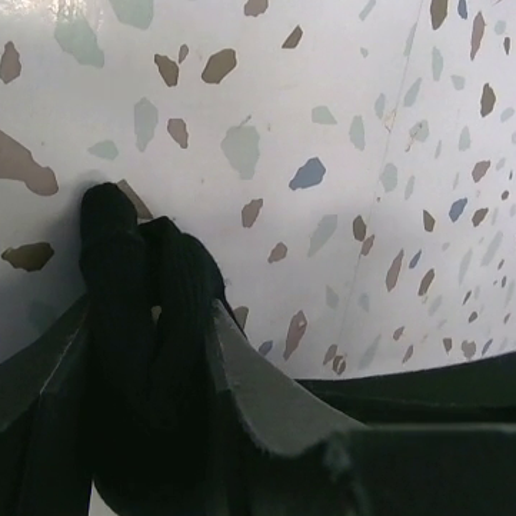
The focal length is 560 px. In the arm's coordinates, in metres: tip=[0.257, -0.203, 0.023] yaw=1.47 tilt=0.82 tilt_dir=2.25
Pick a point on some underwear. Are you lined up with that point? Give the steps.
Underwear: pixel (146, 345)
Where the gripper would land, going straight down: (118, 290)
Offset right in the image ≈ -0.014 m (as if seen from straight overhead; perspective puts the point's pixel right of the landing spot)
Offset up in the image ≈ 0.004 m
Image right, in the arm's axes = (cos(yaw), sin(yaw)) = (cos(1.47), sin(1.47)) = (0.101, 0.995)
Image up, in the arm's axes = (-sin(yaw), cos(yaw)) = (-0.995, 0.101)
Move = offset right × image right + offset up × image up = -0.014 × (0.101, 0.995) + 0.004 × (-0.995, 0.101) = (-0.005, -0.014) m
Target = tip + move = (0.257, -0.203) + (-0.005, -0.014) = (0.252, -0.217) m
Length of the move = √((-0.005)² + (-0.014)²) = 0.015 m
Lined up (within 0.02 m)? 0.015 < 0.02, so yes
